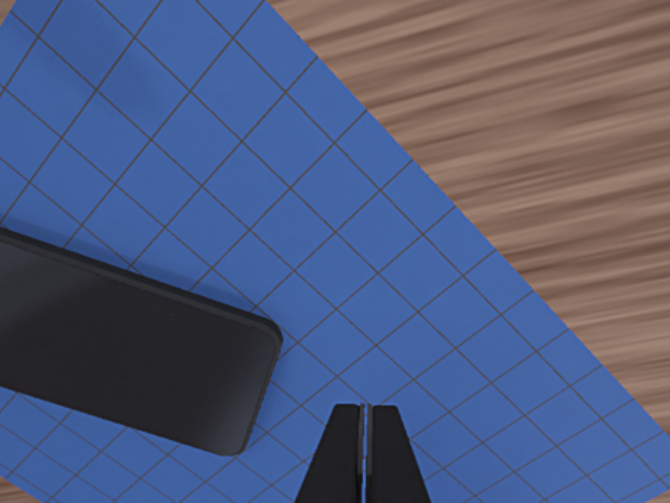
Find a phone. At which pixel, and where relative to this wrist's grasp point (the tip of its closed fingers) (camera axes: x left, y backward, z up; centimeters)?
(88,334), offset (11.0, -6.2, 1.3)

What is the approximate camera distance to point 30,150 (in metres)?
0.170

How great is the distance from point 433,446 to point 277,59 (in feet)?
0.577

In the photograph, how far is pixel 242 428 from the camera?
198 millimetres

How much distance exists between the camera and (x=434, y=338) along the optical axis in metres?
0.180

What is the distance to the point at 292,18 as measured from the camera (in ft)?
0.472

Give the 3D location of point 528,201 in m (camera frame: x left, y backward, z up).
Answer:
(-0.071, -0.156, 0.018)

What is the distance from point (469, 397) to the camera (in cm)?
18.9

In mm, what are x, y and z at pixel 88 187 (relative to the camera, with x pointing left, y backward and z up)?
(93, -173, 24)

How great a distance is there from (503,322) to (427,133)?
0.268 ft

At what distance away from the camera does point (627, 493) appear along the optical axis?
0.199 m

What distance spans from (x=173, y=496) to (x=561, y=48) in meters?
0.263

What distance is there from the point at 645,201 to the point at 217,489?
0.231m

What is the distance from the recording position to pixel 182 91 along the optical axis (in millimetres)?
156

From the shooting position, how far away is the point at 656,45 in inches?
5.26

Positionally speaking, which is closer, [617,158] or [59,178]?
[617,158]
